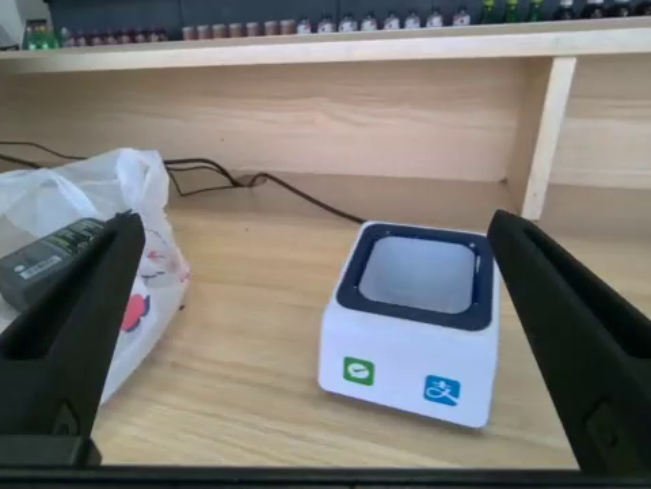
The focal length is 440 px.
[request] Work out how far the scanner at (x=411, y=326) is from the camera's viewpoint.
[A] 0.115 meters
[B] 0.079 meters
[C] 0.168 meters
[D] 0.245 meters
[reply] D
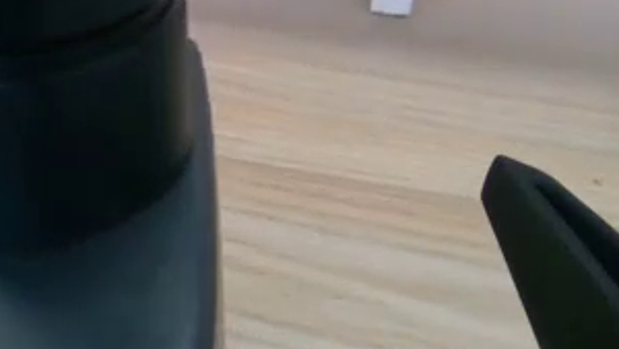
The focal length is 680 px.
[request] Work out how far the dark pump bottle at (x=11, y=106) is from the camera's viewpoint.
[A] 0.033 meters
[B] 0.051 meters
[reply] B
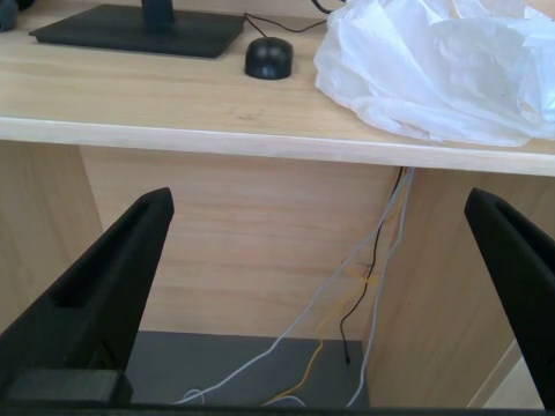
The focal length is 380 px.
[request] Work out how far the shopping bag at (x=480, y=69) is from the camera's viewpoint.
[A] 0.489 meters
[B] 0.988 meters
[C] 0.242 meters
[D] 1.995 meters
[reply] C
